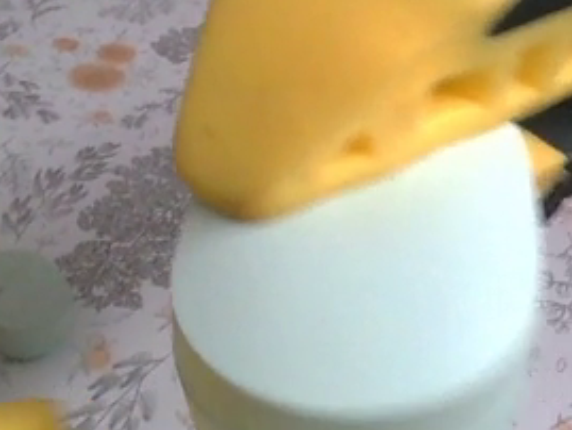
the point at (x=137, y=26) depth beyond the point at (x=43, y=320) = 294 millimetres
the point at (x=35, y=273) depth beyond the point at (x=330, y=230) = 342 millimetres
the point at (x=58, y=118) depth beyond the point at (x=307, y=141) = 499 millimetres
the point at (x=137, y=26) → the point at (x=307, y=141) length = 649 millimetres
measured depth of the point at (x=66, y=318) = 422 millimetres
